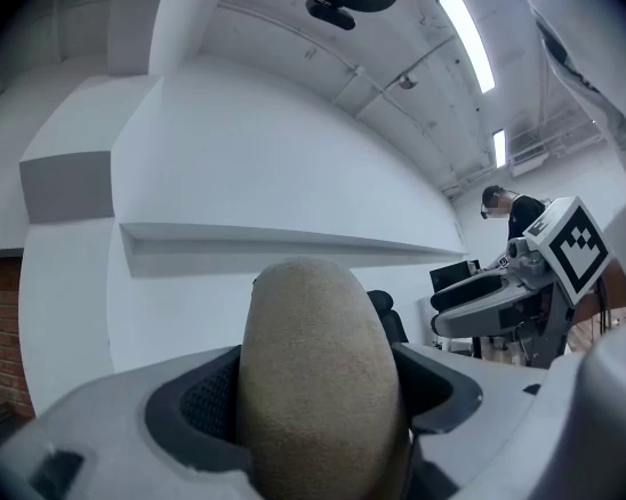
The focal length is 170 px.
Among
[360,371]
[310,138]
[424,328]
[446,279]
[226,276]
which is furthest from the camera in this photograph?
[424,328]

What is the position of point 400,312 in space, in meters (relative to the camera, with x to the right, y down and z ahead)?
(0.743, 0.526, 1.312)

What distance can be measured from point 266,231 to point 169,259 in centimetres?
42.8

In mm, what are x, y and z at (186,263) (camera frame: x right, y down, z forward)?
(-526, 49, 632)

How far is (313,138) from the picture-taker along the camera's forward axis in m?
1.176

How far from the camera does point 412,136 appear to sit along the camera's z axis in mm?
2315

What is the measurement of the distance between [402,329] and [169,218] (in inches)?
56.42

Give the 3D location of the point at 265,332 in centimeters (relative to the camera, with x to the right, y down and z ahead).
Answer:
(-2.2, 3.8, 7.2)

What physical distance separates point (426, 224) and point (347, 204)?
151.2 centimetres

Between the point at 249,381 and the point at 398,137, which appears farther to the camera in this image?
the point at 398,137

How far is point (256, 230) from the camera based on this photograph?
70.6 centimetres

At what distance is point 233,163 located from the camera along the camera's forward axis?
723 millimetres

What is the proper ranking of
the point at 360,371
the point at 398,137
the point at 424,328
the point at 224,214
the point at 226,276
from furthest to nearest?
the point at 398,137, the point at 424,328, the point at 226,276, the point at 224,214, the point at 360,371

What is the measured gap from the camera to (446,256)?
2657mm

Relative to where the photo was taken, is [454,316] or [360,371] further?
[454,316]

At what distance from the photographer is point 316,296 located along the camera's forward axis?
0.264 ft

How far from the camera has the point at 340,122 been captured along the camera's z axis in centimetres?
161.0

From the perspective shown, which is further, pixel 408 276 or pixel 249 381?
pixel 408 276

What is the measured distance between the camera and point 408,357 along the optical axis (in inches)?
2.57

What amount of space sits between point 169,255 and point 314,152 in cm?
104.3

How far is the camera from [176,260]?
61.2 cm

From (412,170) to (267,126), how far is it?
270.9cm

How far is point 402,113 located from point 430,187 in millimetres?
1701
